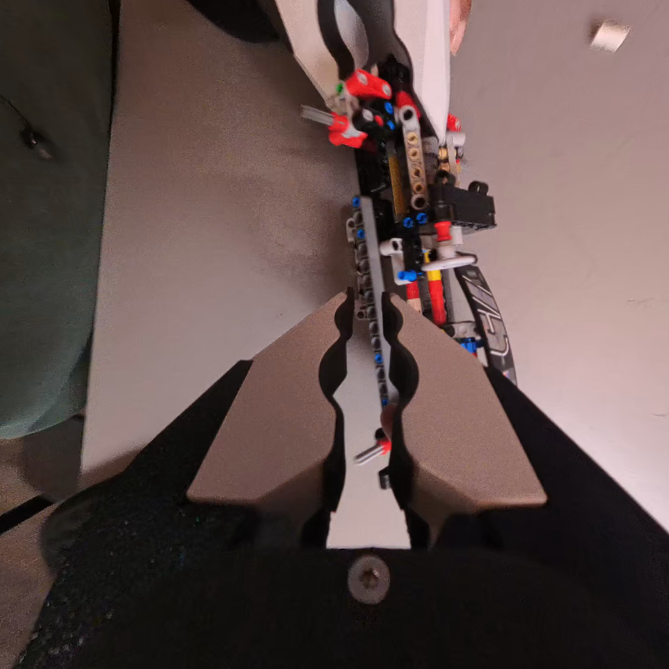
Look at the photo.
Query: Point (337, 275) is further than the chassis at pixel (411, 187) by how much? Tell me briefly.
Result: Estimated 9.8 cm.
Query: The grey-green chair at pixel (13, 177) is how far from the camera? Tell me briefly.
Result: The grey-green chair at pixel (13, 177) sits about 24.8 cm away.
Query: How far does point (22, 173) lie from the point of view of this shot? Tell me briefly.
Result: Point (22, 173) sits about 25.1 cm away.
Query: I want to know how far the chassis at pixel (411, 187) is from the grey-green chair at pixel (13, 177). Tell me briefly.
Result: Approximately 25.2 cm.
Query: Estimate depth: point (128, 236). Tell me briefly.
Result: The depth is 30.6 cm.
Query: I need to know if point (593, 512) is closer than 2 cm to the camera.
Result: no
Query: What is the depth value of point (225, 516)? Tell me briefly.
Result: Close to 6.4 cm.
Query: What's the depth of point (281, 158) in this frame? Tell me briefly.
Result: Looks like 26.8 cm.
